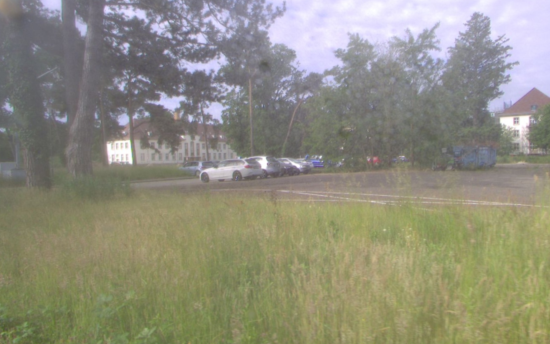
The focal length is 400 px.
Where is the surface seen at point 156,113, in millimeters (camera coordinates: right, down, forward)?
(-12397, -5928, 44000)

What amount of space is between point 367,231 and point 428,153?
83.5ft

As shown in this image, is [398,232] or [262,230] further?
[262,230]

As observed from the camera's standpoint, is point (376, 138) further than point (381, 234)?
Yes

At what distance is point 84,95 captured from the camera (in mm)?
14562

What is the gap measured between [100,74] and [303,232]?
12.0 m

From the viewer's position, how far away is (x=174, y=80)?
18.3 m

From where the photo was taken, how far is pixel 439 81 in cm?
2929

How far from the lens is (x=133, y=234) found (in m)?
4.66

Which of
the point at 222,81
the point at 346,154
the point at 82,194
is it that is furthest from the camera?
the point at 346,154

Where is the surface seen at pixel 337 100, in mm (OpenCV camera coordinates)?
(4578, -4976, 28899)

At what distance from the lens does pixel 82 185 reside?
11778mm

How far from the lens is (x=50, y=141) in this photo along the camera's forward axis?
1463 centimetres

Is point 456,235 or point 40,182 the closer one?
point 456,235

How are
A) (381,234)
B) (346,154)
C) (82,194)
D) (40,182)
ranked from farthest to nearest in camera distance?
1. (346,154)
2. (40,182)
3. (82,194)
4. (381,234)

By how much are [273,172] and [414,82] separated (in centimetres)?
1228

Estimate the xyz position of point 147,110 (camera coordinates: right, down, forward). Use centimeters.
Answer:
(-1256, -591, 4165)

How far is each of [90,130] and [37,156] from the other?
5.99 feet

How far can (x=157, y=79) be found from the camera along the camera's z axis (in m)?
17.8

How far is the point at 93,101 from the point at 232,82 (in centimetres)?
637

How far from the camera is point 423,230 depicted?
4934mm

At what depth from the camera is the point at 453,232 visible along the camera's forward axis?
4.27 metres

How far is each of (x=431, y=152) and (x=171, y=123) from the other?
83.7 ft
